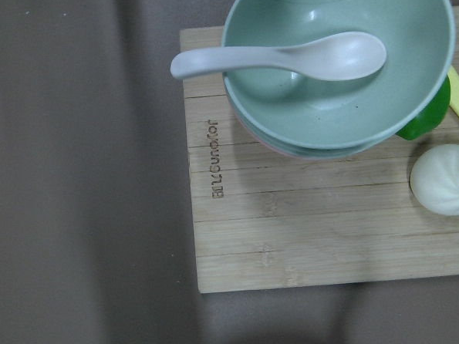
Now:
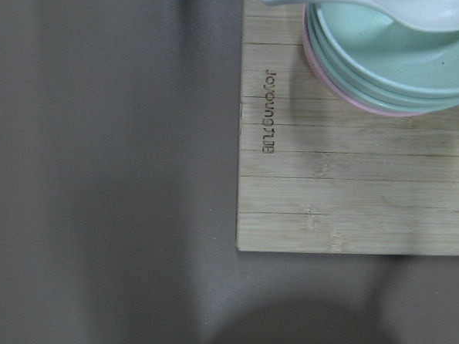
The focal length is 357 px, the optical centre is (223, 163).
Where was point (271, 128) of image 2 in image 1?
[219, 174]
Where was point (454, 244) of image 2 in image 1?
[408, 267]
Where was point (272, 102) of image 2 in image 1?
[217, 149]
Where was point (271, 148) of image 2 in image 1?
[221, 193]
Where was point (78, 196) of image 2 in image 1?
[48, 254]
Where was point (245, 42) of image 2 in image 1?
[186, 96]
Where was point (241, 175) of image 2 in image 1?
[195, 221]
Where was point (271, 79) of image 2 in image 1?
[214, 129]
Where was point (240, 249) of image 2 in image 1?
[201, 292]
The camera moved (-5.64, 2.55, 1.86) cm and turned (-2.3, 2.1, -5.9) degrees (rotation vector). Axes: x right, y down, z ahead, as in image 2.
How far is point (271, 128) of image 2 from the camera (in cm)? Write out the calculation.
In image 1: (219, 174)
Lens distortion: small
With the camera's turn undone = (219, 174) rotated by (2.3, -2.1, 5.9) degrees = (206, 159)
Shift in x = 206 - 271 = -65 px
Pixels from centre = 206 - 223 = -17 px
Depth = (focal length * move right - pixels from centre * move ahead) / shift = (357 * (-5.64) - (-17) * 1.86) / (-65) = (-2013.48 - (-31.62)) / (-65) = -1981.86 / (-65) = 30.5 cm
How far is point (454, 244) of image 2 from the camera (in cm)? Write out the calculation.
In image 1: (408, 267)
Lens distortion: small
With the camera's turn undone = (408, 267) rotated by (2.3, -2.1, 5.9) degrees = (379, 267)
Shift in x = 379 - 454 = -75 px
Pixels from centre = 379 - 223 = 156 px
Depth = (focal length * move right - pixels from centre * move ahead) / shift = (357 * (-5.64) - 156 * 1.86) / (-75) = (-2013.48 - 290.16) / (-75) = -2303.64 / (-75) = 30.7 cm
